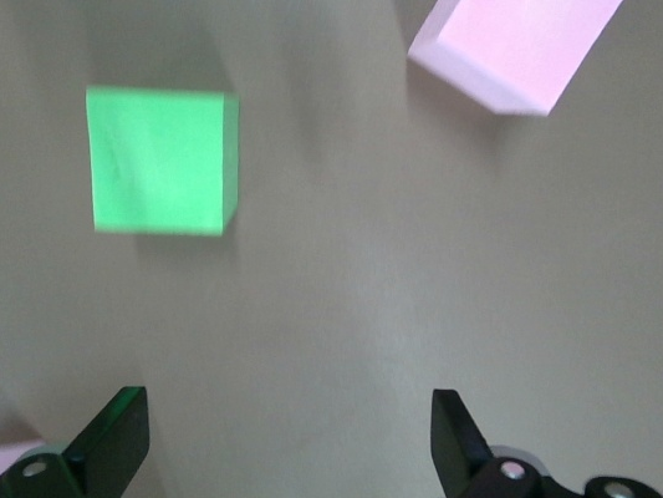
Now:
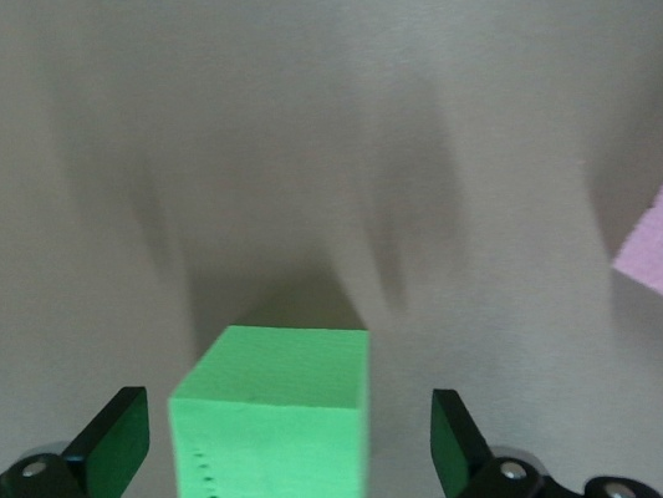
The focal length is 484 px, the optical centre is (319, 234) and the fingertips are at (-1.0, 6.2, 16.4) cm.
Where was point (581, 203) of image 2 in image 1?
[389, 5]
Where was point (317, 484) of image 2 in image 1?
[193, 161]
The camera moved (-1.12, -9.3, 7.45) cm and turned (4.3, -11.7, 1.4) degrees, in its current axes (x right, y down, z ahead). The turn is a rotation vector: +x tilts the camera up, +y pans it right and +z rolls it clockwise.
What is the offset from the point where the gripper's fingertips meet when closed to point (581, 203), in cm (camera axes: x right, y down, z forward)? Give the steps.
Match in image 1: (389, 5)
Lens distortion: small
Corrected for the turn = (389, 5) rotated by (-4.3, 11.7, -1.4) degrees = (485, 35)
Parallax in y = 35 - 203 = -168 px
Pixels from centre = 35 - 234 = -199 px
Depth = (focal length * move down - pixels from centre * move ahead) / parallax = (484 * (-9.3) - (-199) * 7.45) / (-168) = (-4501.2 - (-1482.55)) / (-168) = -3018.65 / (-168) = 18.0 cm
Right of the camera = (x - centre x) * depth / focal length = (581 - 319) * 18.0 / 484 = 9.7 cm
Down from the camera = (y - centre y) * depth / focal length = (203 - 234) * 18.0 / 484 = -1.2 cm
From the fingertips = (right, down, depth) - fingertips = (9.7, -1.2, 18.0) - (-1.0, 6.2, 16.4) = (10.7, -7.4, 1.6) cm
Between the fingers? no
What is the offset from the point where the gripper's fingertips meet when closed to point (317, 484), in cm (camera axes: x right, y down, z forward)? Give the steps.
Match in image 1: (193, 161)
Lens distortion: small
Corrected for the turn = (193, 161) rotated by (-4.3, 11.7, -1.4) degrees = (294, 201)
Parallax in y = 201 - 484 = -283 px
Pixels from centre = 201 - 234 = -33 px
Depth = (focal length * move down - pixels from centre * move ahead) / parallax = (484 * (-9.3) - (-33) * 7.45) / (-283) = (-4501.2 - (-245.85)) / (-283) = -4255.35 / (-283) = 15.0 cm
Right of the camera = (x - centre x) * depth / focal length = (317 - 319) * 15.0 / 484 = -0.1 cm
Down from the camera = (y - centre y) * depth / focal length = (484 - 234) * 15.0 / 484 = 7.7 cm
From the fingertips = (right, down, depth) - fingertips = (-0.1, 7.7, 15.0) - (-1.0, 6.2, 16.4) = (0.9, 1.5, -1.4) cm
Between the fingers? maybe
